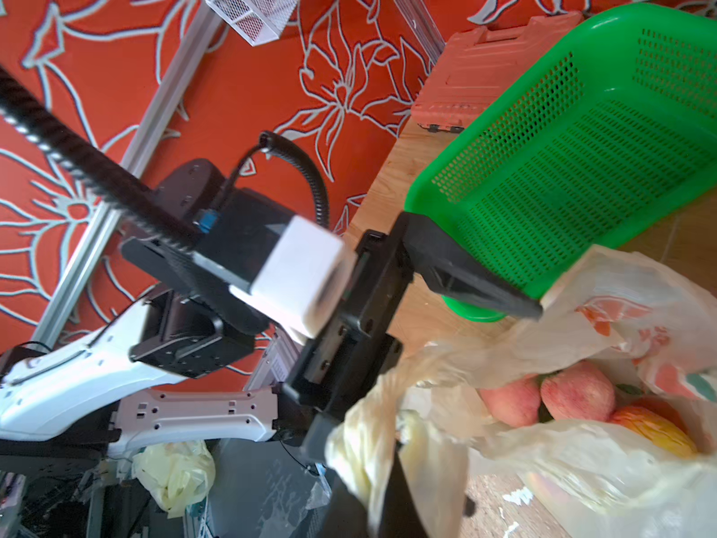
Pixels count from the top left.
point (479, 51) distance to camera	559mm
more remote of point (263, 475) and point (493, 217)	point (263, 475)
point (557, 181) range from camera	429mm
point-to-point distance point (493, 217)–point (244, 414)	466mm
